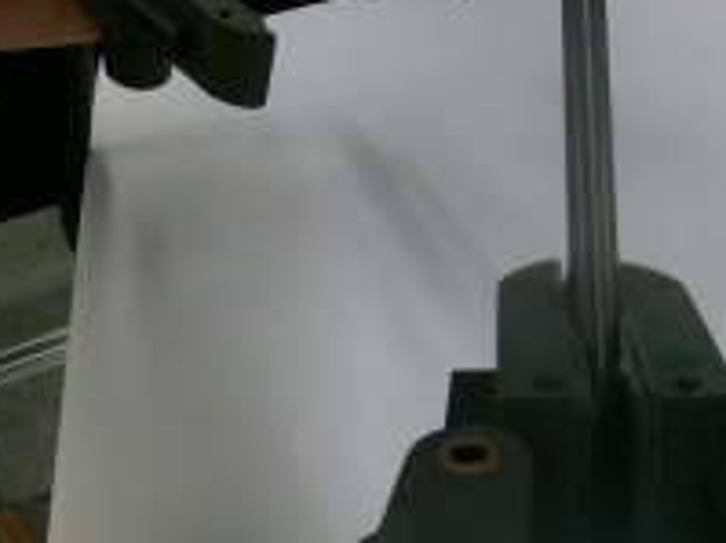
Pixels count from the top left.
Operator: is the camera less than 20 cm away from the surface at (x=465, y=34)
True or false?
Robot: false
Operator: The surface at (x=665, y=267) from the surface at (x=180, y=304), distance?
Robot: 17.6 cm
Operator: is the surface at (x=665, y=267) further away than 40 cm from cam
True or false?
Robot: false
